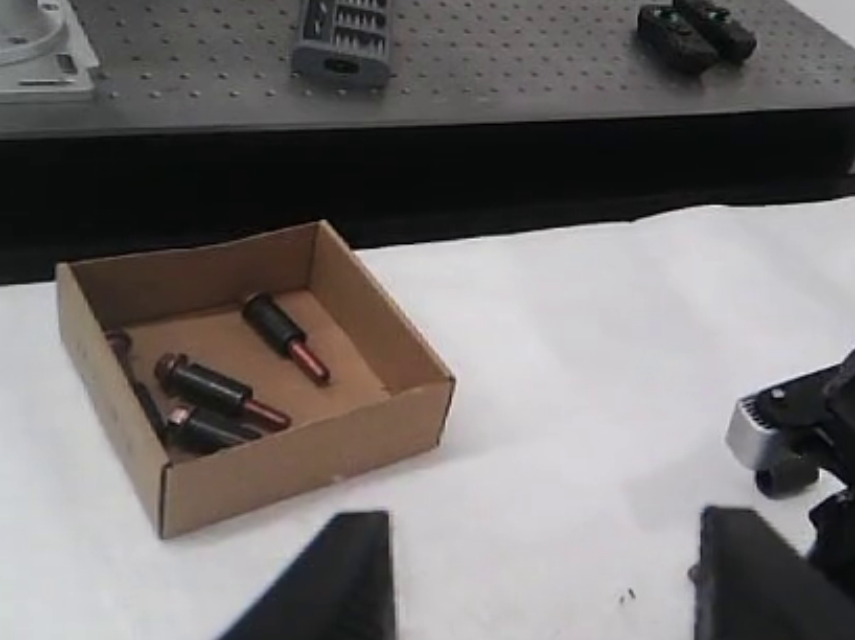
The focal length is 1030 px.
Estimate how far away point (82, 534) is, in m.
0.454
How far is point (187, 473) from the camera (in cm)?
44.2
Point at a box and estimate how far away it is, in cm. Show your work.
Pixel: (379, 413)
Endpoints: (95, 408), (396, 306)
Span in pixels = sqrt((396 - 95)**2 + (408 - 306)**2) = 318 px
Actual span ~ 15.4 cm
Depth = focal length * actual span / span in pixels = 1030 * 15.4 / 318 = 49.9 cm
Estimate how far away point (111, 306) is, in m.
0.546
